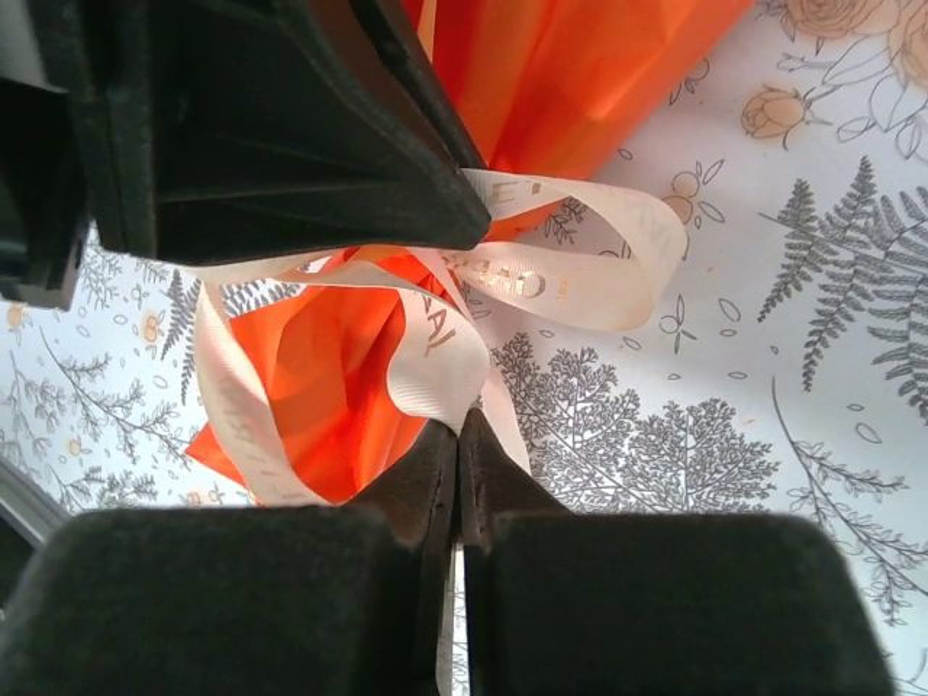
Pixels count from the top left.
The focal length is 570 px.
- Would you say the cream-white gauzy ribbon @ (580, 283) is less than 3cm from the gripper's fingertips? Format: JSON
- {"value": false}
